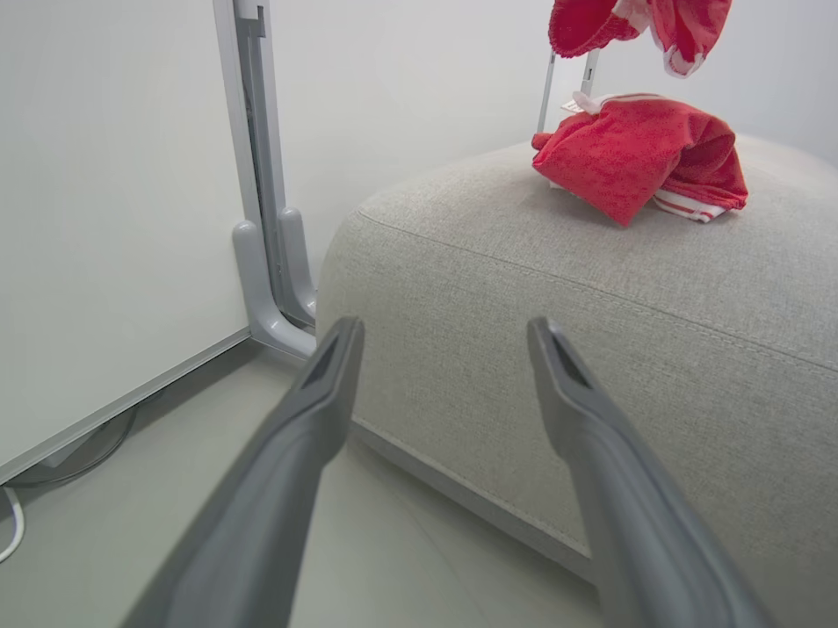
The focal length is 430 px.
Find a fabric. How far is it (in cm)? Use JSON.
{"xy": [637, 150], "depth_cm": 30.2}
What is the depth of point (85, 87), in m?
0.386
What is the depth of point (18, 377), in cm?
40.5
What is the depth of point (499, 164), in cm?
46.9
